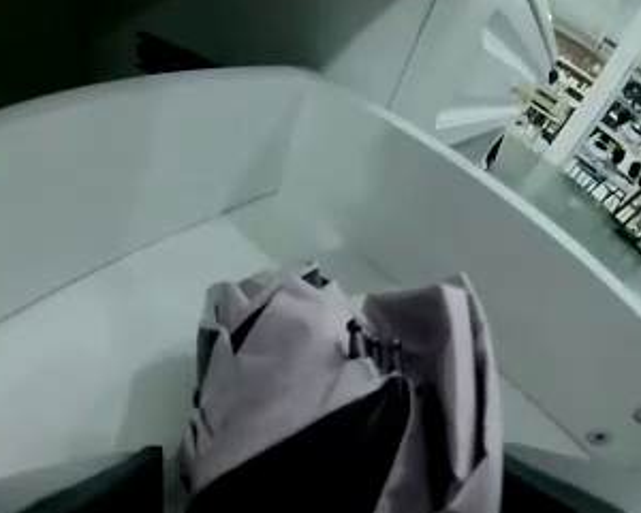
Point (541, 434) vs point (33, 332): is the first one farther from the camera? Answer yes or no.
yes
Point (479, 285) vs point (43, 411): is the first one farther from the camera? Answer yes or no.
yes
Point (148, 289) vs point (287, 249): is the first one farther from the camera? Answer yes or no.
no
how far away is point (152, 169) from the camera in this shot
5.2 inches
